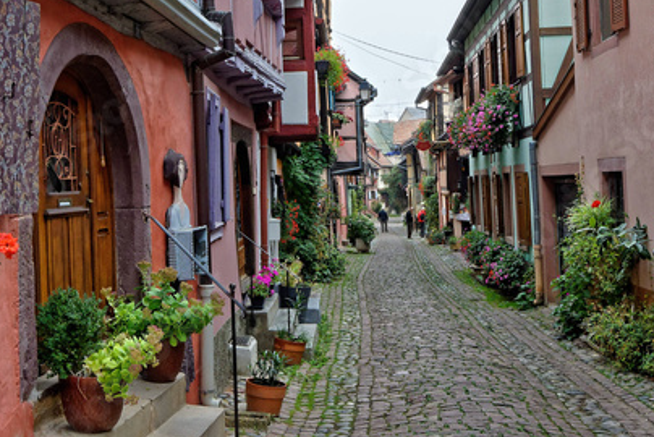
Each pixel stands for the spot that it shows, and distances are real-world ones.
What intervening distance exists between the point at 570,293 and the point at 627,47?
3.08 m

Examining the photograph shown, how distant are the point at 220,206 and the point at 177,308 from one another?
3.42 metres

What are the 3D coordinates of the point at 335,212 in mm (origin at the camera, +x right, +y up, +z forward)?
(177, 182, 25230)

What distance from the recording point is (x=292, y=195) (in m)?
18.3

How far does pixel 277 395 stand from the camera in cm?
767

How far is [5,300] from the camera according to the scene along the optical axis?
13.8ft

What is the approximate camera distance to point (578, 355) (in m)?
10.7

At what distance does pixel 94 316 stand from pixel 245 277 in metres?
7.58

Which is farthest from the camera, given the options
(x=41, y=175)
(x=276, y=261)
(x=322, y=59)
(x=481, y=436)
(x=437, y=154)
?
(x=437, y=154)

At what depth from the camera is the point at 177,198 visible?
7.31 metres

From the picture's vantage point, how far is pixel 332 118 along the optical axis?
25.2m

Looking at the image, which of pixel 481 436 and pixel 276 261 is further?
pixel 276 261

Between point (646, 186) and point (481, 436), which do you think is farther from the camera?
point (646, 186)

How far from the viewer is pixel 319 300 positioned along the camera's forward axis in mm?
15598

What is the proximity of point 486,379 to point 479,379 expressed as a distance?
0.06 m

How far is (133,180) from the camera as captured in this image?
6418 millimetres

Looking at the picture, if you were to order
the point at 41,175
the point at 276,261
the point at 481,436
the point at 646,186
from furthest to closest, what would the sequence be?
the point at 276,261
the point at 646,186
the point at 481,436
the point at 41,175

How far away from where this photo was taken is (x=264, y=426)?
7527 mm

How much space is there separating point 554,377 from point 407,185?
53838 mm

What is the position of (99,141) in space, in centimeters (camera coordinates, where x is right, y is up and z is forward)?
(-162, 54, 630)

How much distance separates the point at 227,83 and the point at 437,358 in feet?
12.5

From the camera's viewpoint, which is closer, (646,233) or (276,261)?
(646,233)

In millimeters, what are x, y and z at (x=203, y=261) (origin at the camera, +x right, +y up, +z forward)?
(-1040, -351, 7532)
